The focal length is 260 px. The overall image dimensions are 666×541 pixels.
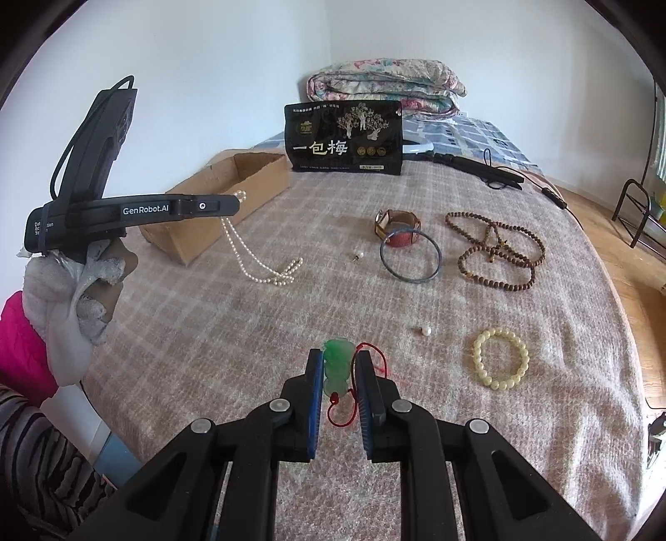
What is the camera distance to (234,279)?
0.285m

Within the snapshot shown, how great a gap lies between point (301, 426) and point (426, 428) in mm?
38

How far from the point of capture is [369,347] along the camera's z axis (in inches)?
8.28

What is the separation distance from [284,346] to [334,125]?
42.1cm

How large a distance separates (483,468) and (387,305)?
19.6 centimetres

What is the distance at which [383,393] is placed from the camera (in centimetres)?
8.8

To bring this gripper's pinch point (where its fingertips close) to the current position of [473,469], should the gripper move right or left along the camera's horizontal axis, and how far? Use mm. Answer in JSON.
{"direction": "right", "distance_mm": 36}

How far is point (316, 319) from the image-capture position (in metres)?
0.236

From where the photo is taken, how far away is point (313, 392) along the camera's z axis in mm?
86

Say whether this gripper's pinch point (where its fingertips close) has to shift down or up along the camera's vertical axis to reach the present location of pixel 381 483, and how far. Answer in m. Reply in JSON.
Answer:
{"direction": "down", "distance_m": 0.095}

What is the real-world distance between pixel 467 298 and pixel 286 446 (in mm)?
229

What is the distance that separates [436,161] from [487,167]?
118 millimetres

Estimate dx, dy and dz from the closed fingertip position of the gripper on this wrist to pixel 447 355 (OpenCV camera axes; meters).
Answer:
(0.094, 0.019, 0.068)

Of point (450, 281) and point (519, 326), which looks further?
point (450, 281)

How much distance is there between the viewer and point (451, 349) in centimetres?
19.9

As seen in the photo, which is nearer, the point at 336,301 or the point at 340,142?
the point at 336,301

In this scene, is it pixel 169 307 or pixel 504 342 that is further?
pixel 169 307

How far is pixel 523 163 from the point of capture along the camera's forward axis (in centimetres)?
57.8

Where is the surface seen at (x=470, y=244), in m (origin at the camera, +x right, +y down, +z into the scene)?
(0.170, -0.056, 0.288)

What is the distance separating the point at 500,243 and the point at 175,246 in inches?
16.78

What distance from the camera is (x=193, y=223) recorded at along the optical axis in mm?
294

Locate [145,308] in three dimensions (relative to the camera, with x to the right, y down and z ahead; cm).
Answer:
(-25.0, 2.6, 27.0)

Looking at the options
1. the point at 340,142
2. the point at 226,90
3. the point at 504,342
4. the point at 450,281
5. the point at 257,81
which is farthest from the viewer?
the point at 257,81

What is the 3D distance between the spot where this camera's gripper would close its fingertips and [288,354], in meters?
0.095

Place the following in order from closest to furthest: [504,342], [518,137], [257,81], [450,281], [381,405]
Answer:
[381,405] < [504,342] < [450,281] < [257,81] < [518,137]

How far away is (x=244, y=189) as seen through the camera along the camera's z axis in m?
0.347

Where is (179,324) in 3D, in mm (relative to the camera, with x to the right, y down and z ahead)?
(-173, 39, 248)
